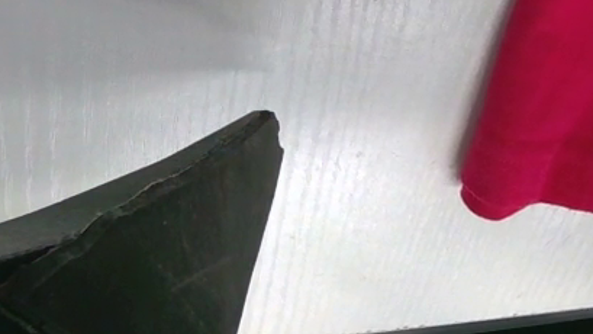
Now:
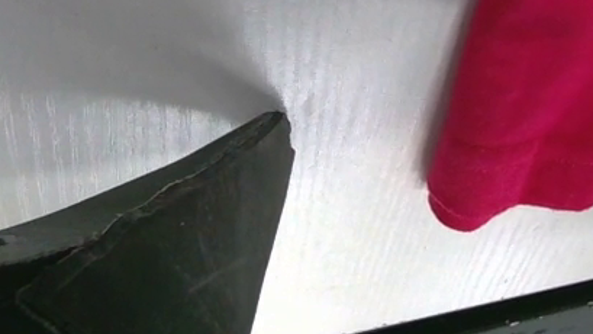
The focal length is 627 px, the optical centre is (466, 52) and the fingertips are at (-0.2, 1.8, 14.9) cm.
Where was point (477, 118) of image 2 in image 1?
[508, 114]
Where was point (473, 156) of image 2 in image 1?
[503, 148]
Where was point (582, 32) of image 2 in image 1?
out of view
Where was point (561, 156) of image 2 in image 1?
[578, 159]
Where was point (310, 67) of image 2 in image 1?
[368, 62]
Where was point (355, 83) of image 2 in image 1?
[405, 78]
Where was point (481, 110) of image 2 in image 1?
[512, 107]
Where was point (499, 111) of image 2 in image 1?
[527, 109]
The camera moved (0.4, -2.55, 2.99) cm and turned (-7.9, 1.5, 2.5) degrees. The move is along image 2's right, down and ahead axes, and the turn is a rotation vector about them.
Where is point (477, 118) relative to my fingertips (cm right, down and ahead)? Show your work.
In image 1: (508, 114)
Lens distortion: small
Without the rotation = (508, 114) rotated by (7.9, -1.5, -2.5) degrees = (492, 26)
Parallax in y = 26 - 118 = -92 px
Pixels from centre = 26 - 52 = -26 px
Depth = (focal length * move down - pixels from centre * move ahead) / parallax = (627 * (-2.55) - (-26) * 2.99) / (-92) = (-1598.85 - (-77.74)) / (-92) = -1521.11 / (-92) = 16.5 cm
Right of the camera = (x - centre x) * depth / focal length = (477 - 466) * 16.5 / 627 = 0.3 cm
Down from the camera = (y - centre y) * depth / focal length = (118 - 52) * 16.5 / 627 = 1.7 cm
Offset = (right, down, depth) - fingertips = (0.3, 1.7, 16.5) - (-0.2, 1.8, 14.9) = (0.5, -0.1, 1.6) cm
Between the fingers? maybe
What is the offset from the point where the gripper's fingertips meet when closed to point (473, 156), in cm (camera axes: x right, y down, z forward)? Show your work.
In image 1: (503, 148)
Lens distortion: small
Without the rotation = (503, 148) rotated by (7.9, -1.5, -2.5) degrees = (488, 59)
Parallax in y = 59 - 156 = -97 px
Pixels from centre = 59 - 52 = 7 px
Depth = (focal length * move down - pixels from centre * move ahead) / parallax = (627 * (-2.55) - 7 * 2.99) / (-97) = (-1598.85 - 20.93) / (-97) = -1619.78 / (-97) = 16.7 cm
Right of the camera = (x - centre x) * depth / focal length = (473 - 466) * 16.7 / 627 = 0.2 cm
Down from the camera = (y - centre y) * depth / focal length = (156 - 52) * 16.7 / 627 = 2.8 cm
Offset = (right, down, depth) - fingertips = (0.2, 2.8, 16.7) - (-0.2, 1.8, 14.9) = (0.4, 1.0, 1.8) cm
Between the fingers? no
